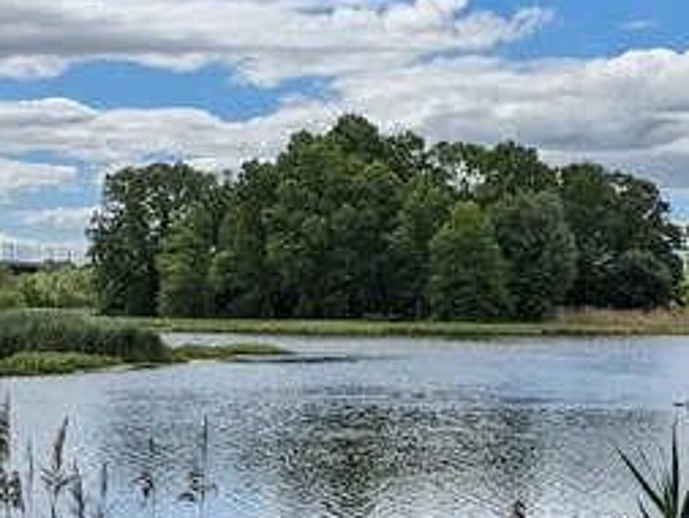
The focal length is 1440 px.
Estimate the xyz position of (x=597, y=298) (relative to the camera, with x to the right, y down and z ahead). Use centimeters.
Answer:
(970, 153, 5547)

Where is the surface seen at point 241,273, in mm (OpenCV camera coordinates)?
(-3880, 573, 54048)

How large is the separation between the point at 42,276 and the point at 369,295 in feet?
41.6

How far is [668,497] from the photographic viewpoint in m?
3.80

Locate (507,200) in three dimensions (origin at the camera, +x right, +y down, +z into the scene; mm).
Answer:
(6372, -2270, 56583)

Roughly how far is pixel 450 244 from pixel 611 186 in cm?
1513

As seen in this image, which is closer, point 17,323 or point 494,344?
point 17,323

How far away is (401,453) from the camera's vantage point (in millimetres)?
13738

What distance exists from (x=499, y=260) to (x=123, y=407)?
114 ft

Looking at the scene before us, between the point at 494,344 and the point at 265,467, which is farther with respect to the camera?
the point at 494,344

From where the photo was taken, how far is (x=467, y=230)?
51.1 meters

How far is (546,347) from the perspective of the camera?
3694 centimetres

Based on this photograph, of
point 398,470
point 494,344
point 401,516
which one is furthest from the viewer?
point 494,344

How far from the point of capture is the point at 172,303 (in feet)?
175

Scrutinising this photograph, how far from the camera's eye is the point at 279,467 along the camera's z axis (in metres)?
12.7

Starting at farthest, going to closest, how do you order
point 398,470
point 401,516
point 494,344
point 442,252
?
point 442,252 → point 494,344 → point 398,470 → point 401,516

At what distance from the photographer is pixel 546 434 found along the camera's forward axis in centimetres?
1566

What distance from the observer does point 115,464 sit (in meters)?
12.0

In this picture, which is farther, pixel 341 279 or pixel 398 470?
pixel 341 279

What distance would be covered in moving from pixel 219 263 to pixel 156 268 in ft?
11.8

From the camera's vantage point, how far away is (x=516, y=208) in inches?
2178

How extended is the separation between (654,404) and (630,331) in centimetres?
2811

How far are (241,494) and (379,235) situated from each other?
4399 cm
